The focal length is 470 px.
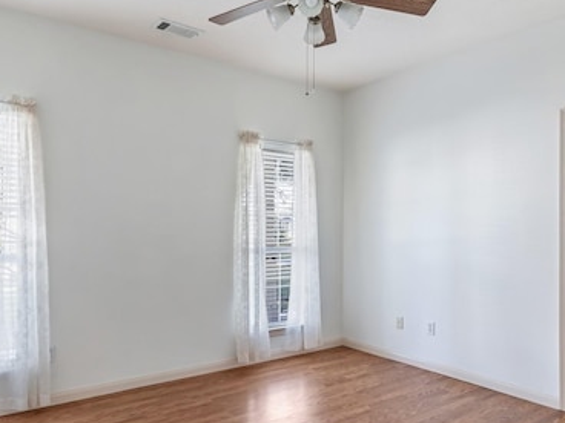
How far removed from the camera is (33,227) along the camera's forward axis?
11.0ft

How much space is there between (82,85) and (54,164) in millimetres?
686

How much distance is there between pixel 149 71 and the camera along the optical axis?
4110 mm

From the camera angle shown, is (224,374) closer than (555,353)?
No

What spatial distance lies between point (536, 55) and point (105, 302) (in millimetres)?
3956

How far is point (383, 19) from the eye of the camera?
11.8ft

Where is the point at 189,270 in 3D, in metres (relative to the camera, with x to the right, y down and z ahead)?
(-0.85, 0.54, 4.26)

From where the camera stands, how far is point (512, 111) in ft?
13.0

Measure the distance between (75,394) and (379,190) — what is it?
3476mm

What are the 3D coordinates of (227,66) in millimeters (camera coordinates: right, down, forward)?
(-534, -1397, 4597)

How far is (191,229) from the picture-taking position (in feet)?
14.1

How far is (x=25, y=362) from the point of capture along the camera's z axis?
3.31 metres

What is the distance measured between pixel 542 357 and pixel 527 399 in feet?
1.19

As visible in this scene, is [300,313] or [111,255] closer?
[111,255]

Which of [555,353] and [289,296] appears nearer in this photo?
[555,353]

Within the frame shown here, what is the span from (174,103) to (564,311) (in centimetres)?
359

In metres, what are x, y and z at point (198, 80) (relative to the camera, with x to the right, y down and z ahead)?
(-0.78, -1.21, 4.39)

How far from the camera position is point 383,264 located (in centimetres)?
502

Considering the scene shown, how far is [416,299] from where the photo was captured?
4.66 metres

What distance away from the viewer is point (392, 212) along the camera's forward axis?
16.2 ft

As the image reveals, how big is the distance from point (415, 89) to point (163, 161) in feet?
8.37
